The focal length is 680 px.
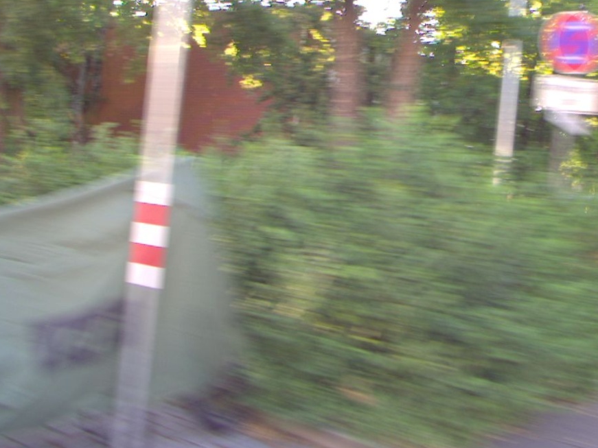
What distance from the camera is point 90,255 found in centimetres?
349

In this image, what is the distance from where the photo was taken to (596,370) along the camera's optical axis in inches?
229

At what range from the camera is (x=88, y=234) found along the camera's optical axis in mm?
3498

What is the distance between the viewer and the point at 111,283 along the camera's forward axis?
3487mm

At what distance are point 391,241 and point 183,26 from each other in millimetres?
1866

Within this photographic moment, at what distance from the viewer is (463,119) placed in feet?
68.7

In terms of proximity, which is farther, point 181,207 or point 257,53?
point 257,53

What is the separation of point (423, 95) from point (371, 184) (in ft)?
50.9

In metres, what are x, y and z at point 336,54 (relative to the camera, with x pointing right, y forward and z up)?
(0.37, 6.44, 1.55)

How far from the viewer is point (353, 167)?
5236 millimetres

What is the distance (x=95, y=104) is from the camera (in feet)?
101

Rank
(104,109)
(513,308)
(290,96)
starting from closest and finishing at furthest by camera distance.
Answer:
(513,308)
(290,96)
(104,109)

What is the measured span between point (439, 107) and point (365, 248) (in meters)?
15.6

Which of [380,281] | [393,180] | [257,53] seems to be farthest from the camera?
[257,53]

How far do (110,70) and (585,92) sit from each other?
32491 millimetres

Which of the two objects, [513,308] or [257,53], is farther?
[257,53]

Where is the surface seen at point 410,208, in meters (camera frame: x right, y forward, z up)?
(0.81, 4.84, 0.11)

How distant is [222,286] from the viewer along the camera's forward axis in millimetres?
3906

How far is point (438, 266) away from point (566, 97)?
3.29 m

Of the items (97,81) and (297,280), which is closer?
(297,280)

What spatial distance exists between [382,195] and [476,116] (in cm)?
1779

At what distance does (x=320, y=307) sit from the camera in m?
4.41

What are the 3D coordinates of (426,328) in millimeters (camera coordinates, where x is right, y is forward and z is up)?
(790, 4122, -626)
